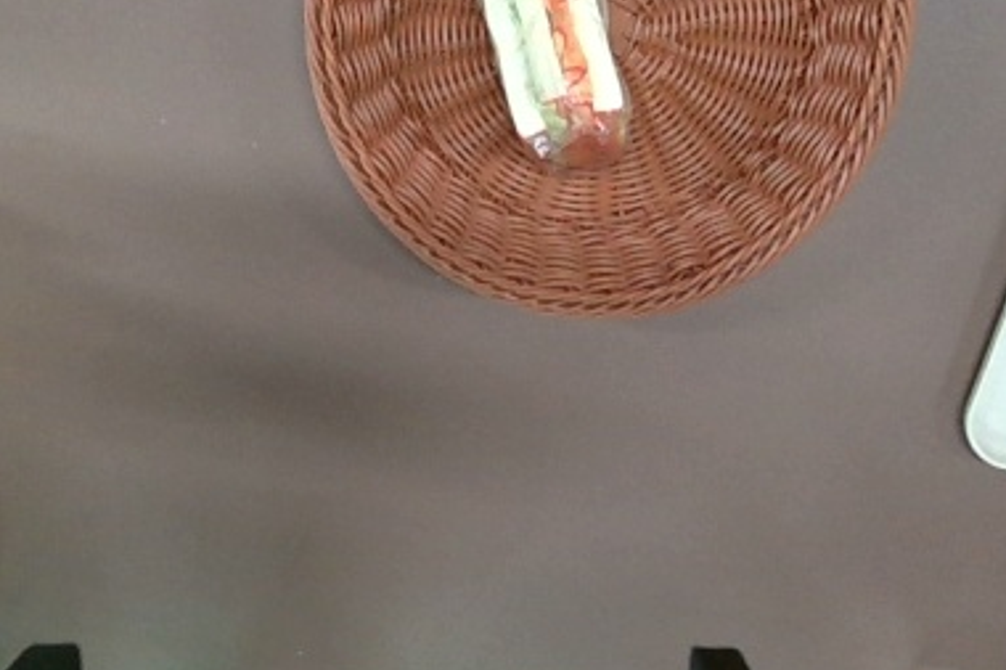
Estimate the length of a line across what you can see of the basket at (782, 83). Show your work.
True size ≈ 29.0 cm
Edges: (305, 1), (912, 1)
Size in the image = 912 - 305 = 607 px
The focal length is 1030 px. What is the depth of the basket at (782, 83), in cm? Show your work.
Depth = focal length × true size / size in the image = 1030 × 29.0 / 607 = 49.2 cm
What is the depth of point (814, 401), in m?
0.61
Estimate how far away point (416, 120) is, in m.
0.56
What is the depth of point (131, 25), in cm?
56.2
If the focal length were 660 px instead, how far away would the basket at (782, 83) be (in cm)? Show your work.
Depth = focal length × true size / size in the image = 660 × 29.0 / 607 = 31.5 cm
